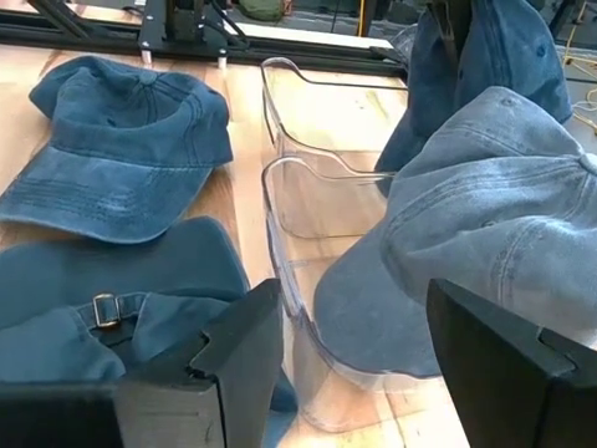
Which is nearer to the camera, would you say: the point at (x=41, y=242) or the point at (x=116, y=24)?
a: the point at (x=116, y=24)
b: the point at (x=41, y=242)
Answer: b
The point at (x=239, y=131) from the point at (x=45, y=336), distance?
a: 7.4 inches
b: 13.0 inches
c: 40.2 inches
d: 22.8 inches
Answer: b
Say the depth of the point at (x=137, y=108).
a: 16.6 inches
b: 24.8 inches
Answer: a
